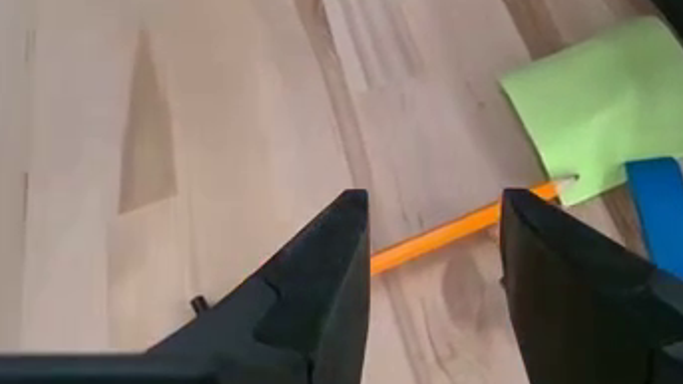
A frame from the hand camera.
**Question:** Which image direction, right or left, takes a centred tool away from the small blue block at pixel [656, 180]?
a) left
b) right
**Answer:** a

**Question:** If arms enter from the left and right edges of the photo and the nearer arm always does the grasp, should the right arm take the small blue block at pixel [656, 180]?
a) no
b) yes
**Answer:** b

